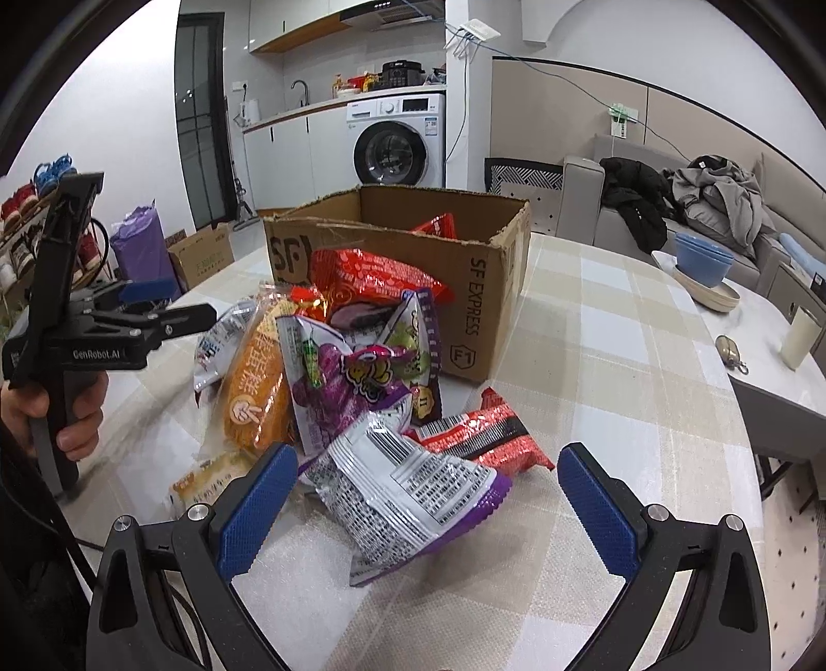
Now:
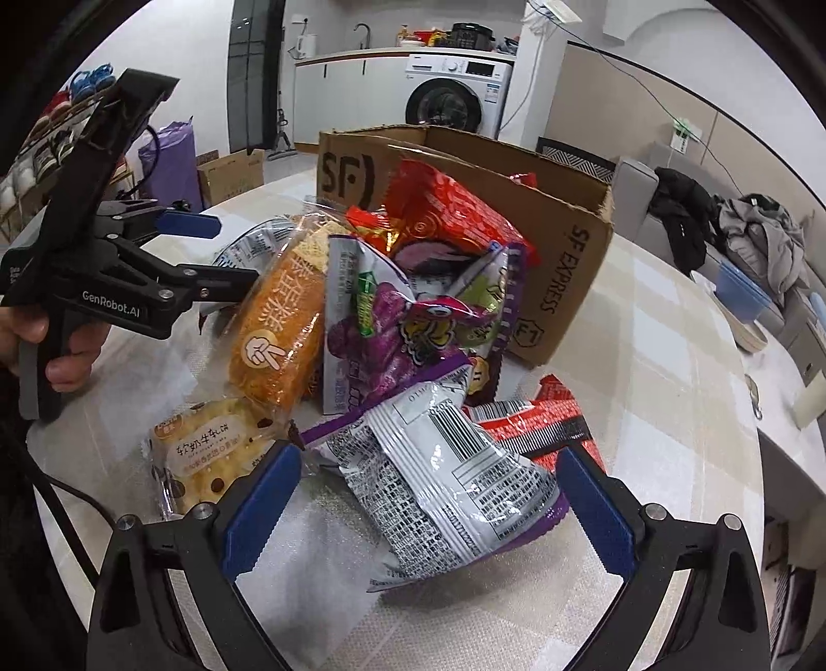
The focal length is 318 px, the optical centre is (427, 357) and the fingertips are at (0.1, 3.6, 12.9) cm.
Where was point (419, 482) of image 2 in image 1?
[366, 486]
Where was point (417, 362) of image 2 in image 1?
[371, 400]
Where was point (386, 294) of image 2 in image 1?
[328, 352]
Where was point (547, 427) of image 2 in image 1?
[483, 431]
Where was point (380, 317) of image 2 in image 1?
[324, 371]
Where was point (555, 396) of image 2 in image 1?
[491, 404]
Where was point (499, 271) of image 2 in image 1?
[411, 315]
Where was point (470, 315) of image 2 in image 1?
[392, 355]
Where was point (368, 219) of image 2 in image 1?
[306, 295]
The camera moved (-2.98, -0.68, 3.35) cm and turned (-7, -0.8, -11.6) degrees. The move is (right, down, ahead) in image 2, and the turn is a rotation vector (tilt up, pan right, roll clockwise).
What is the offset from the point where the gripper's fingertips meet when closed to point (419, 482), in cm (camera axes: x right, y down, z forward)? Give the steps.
Match in image 1: (366, 486)
Lens distortion: too large to triangulate
Depth by eye ≈ 9.5 cm
Right of the camera ≈ -0.2 cm
Down from the camera ≈ 4.0 cm
Offset = (right, down, depth) - fingertips = (-0.2, 4.0, 9.5) - (0.1, 3.6, 12.9) = (-0.3, 0.4, -3.4) cm
Would closing now pinch that exact spot? maybe
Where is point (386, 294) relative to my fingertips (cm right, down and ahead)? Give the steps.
Match in image 1: (328, 352)
Lens distortion: too large to triangulate
Depth by eye ≈ 12.1 cm
Right of the camera = (x - centre x) · depth / focal length = (386 - 427) · 12.1 / 318 = -1.6 cm
Down from the camera = (y - centre y) · depth / focal length = (294 - 357) · 12.1 / 318 = -2.4 cm
Offset = (right, down, depth) - fingertips = (-1.6, -2.4, 12.1) - (0.1, 3.6, 12.9) = (-1.7, -6.0, -0.8) cm
Would closing now pinch that exact spot? no
